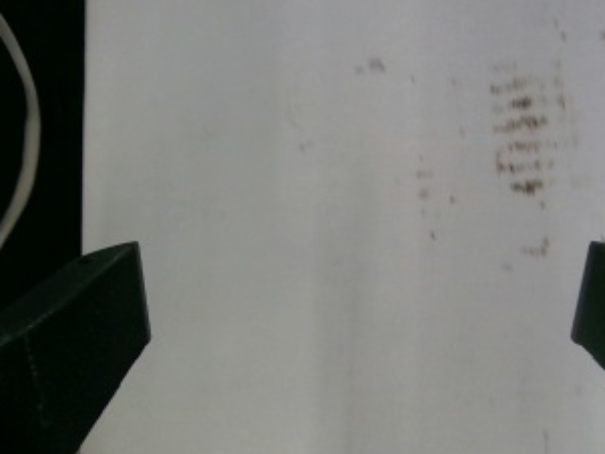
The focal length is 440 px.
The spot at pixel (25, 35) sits 0.36 m from the camera.
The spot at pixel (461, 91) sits 0.23 m from the camera.
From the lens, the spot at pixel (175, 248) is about 0.23 m away.
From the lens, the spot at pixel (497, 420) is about 0.21 m away.
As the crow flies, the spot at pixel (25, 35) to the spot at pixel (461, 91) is 0.34 m.
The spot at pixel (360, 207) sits 0.23 m from the camera.
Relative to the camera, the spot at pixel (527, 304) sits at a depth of 0.22 m.
